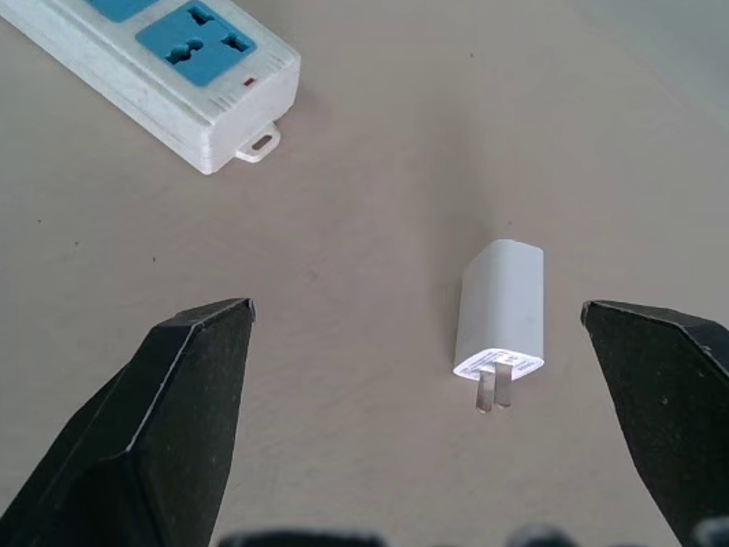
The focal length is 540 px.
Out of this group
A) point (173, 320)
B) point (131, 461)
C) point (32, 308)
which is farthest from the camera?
point (32, 308)

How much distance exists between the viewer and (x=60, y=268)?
20.0 cm

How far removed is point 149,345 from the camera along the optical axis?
0.237ft

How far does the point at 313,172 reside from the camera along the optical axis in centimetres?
24.7

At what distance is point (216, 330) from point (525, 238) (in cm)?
21.4

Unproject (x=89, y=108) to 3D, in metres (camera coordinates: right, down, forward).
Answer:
(-0.116, -0.070, 0.228)

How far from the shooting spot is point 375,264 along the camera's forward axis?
23.9 centimetres

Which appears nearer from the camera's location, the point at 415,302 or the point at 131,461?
the point at 131,461

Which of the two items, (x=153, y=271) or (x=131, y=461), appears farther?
(x=153, y=271)

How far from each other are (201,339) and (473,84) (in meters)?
0.271

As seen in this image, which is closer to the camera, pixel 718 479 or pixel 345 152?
pixel 718 479

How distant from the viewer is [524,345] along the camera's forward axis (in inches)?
7.95

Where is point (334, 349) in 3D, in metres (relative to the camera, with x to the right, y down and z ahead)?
(-0.012, 0.030, 0.218)

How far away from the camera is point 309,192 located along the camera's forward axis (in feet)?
0.795

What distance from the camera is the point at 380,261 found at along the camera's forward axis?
24.0 centimetres

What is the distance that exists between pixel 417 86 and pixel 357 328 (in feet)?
0.472

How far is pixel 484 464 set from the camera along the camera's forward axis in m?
0.215

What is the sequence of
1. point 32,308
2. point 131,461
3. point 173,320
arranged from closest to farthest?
point 131,461 < point 173,320 < point 32,308

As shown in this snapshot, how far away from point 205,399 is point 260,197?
16.5 cm

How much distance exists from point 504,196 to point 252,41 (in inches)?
5.61

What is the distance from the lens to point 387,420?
213mm

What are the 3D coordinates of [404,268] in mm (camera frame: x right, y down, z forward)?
(18, -2, 243)

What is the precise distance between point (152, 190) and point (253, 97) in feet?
0.184
